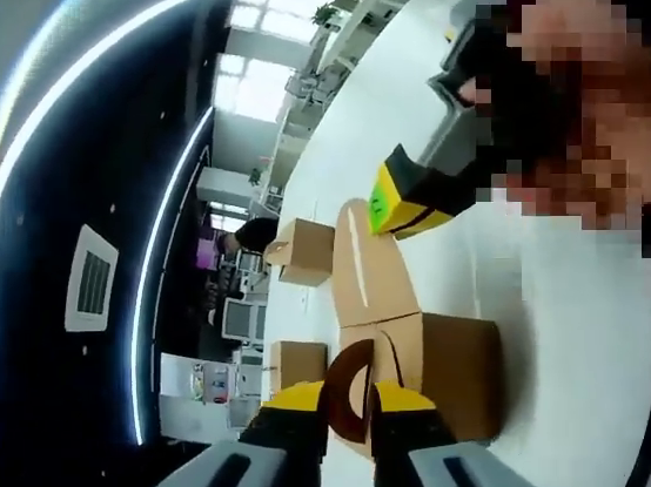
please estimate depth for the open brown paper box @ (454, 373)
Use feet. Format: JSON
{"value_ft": 0.4}

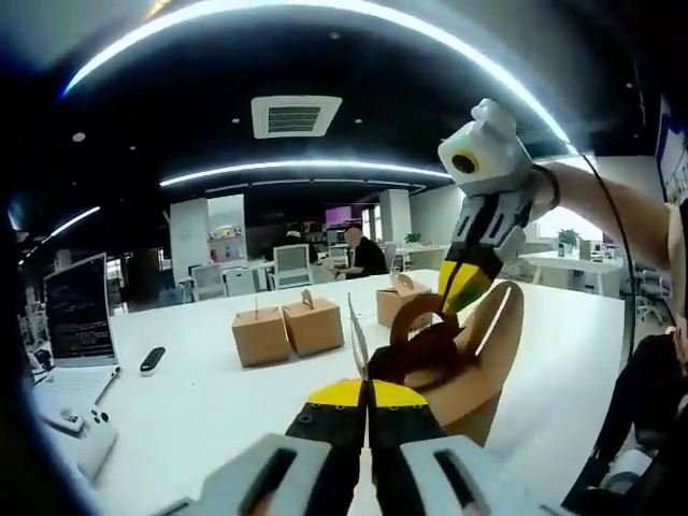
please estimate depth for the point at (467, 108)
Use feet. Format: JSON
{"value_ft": 6.6}

